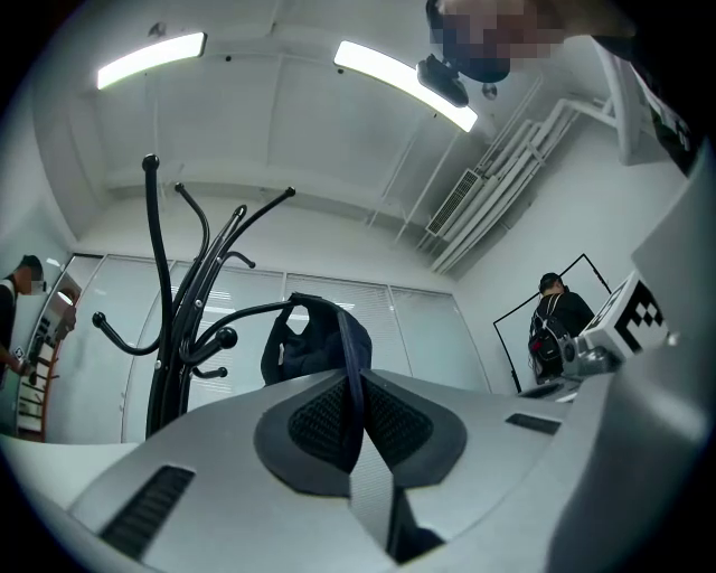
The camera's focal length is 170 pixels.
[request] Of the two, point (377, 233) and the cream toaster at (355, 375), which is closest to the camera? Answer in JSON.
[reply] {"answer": null}
